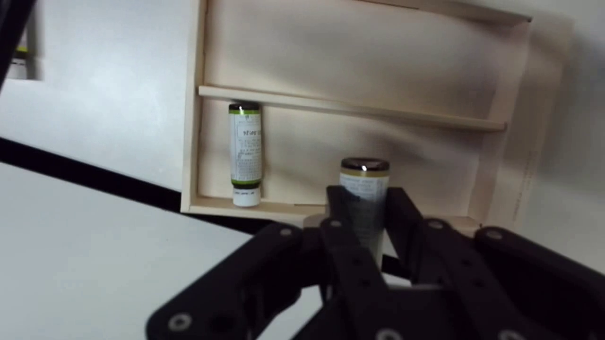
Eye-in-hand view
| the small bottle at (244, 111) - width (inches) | 1 |
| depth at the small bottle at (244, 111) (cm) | 26 |
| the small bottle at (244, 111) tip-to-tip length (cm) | 8 |
